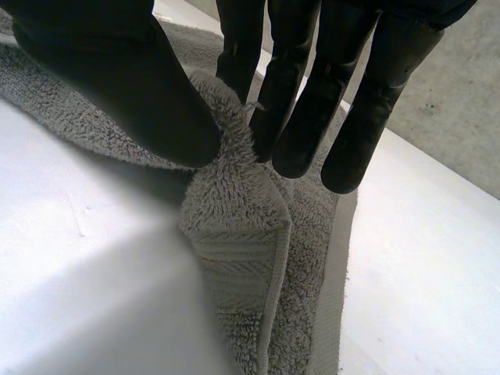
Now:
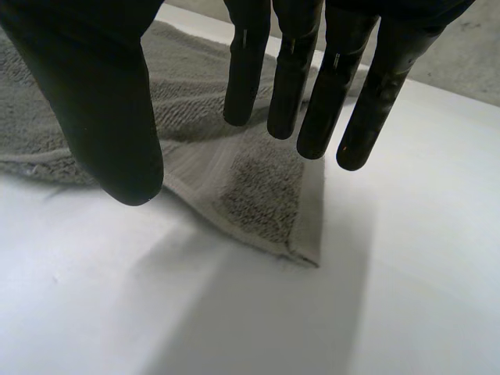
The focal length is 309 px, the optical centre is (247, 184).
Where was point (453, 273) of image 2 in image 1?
out of view
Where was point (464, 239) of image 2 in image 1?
out of view
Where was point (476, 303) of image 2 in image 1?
out of view
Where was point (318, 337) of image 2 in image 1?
out of view
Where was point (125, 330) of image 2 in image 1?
out of view
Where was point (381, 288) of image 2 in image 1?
out of view
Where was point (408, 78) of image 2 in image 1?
[479, 187]
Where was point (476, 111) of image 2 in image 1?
out of view
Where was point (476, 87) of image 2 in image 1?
out of view
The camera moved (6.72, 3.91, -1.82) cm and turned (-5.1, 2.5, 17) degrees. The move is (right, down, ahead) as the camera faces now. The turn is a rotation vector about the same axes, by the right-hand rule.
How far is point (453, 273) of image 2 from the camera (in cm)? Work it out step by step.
Same point in image 1: out of view, so can't triangulate
Estimated depth ~ 23.4 cm
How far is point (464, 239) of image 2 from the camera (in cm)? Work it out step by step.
Same point in image 1: out of view, so can't triangulate
Estimated depth ~ 26.1 cm
